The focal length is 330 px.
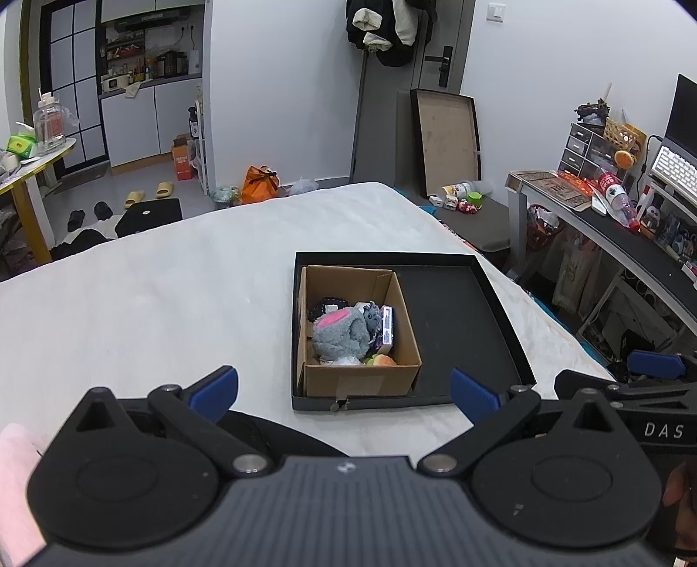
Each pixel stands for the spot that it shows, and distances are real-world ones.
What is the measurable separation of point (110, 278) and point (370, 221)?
680 mm

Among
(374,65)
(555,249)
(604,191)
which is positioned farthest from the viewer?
(374,65)

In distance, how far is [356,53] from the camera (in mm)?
1532

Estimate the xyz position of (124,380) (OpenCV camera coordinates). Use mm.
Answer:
(-360, 149, 429)

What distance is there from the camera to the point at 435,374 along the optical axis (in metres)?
0.503

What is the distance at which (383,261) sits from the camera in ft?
2.278

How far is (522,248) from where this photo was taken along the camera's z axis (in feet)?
2.907

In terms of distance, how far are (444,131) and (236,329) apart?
105.4 centimetres

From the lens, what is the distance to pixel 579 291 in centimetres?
82.1

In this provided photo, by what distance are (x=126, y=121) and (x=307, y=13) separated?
1.761 metres

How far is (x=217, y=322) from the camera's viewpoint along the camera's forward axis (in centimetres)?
54.9

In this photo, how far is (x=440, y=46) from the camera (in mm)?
1123

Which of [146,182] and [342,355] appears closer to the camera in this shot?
[342,355]

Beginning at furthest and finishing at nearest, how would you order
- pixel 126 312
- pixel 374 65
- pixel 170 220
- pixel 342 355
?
pixel 374 65 > pixel 170 220 > pixel 126 312 > pixel 342 355

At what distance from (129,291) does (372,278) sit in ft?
1.661

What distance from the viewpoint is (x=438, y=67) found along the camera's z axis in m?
1.193

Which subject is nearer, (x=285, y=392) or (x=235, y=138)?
(x=285, y=392)

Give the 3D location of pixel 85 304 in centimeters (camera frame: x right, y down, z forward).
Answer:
(-55.8, 3.3, 53.6)

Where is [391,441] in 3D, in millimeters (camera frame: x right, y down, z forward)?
(67, 213, 417)

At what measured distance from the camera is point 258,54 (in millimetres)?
1302

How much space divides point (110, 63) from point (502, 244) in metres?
3.311

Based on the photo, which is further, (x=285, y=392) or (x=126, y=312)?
(x=126, y=312)

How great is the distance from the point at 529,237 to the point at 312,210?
2.171ft
